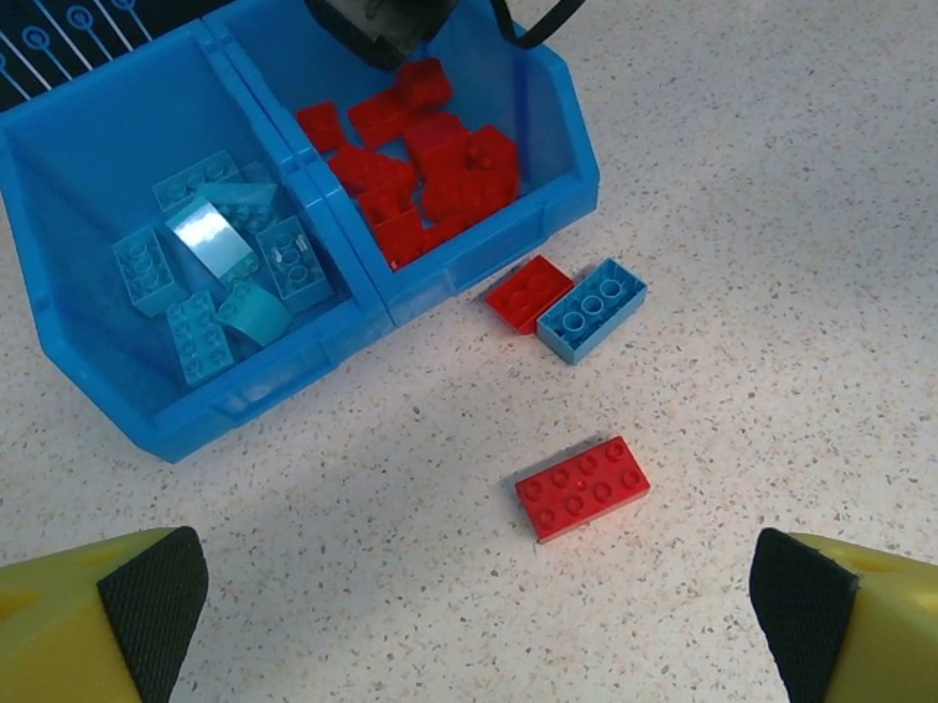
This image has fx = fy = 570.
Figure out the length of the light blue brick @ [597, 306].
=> about 6.9 cm
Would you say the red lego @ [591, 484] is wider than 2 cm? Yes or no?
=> yes
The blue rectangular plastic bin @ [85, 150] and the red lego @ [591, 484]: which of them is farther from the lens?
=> the blue rectangular plastic bin
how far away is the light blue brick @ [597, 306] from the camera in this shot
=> about 35.0 cm
